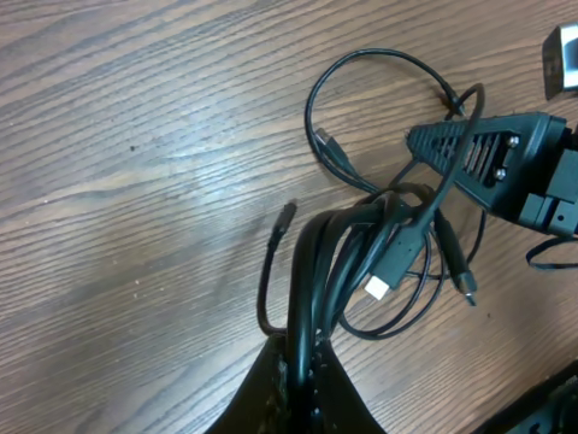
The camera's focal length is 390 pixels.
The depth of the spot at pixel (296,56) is 345mm.
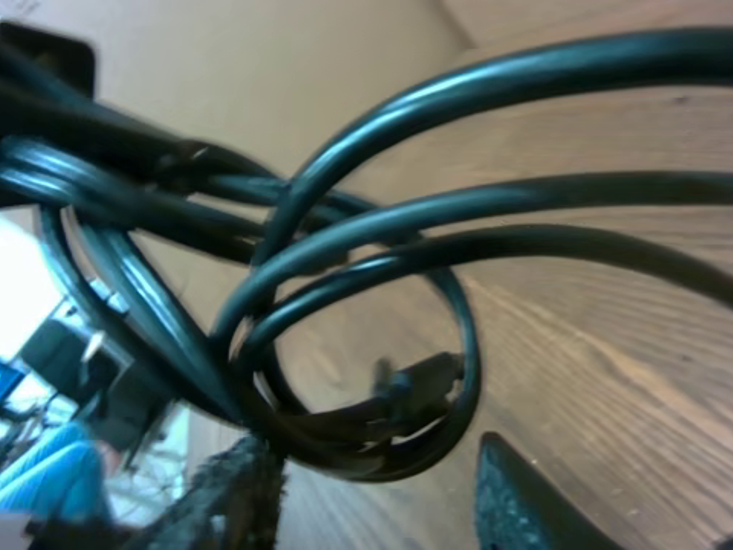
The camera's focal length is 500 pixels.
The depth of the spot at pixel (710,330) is 259mm.
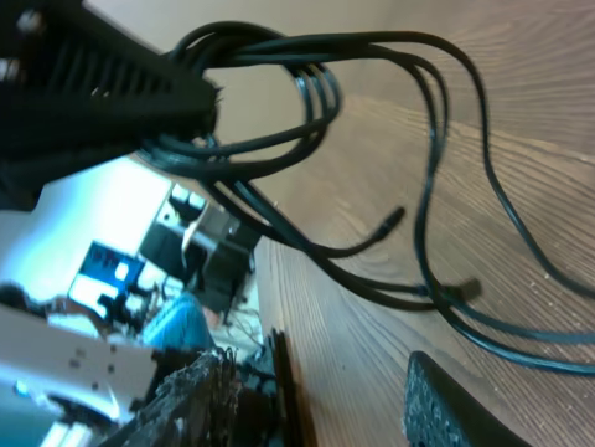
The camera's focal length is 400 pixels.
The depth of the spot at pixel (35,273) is 3596mm.
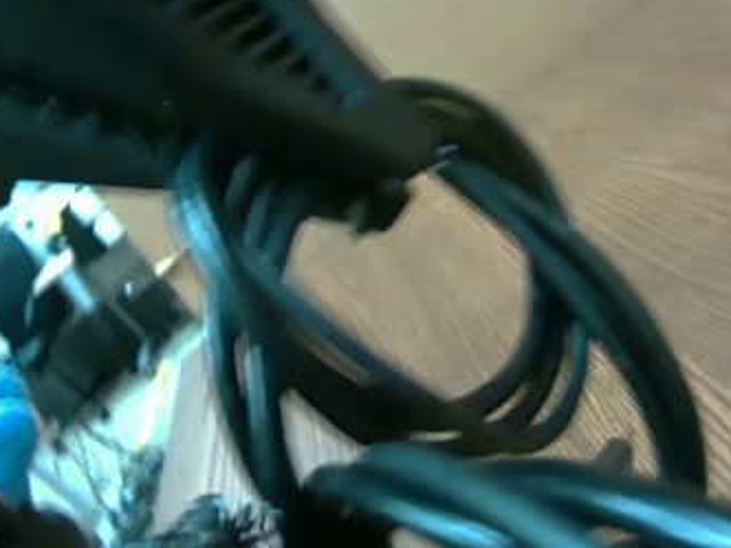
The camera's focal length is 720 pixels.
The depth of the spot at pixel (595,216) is 584mm.
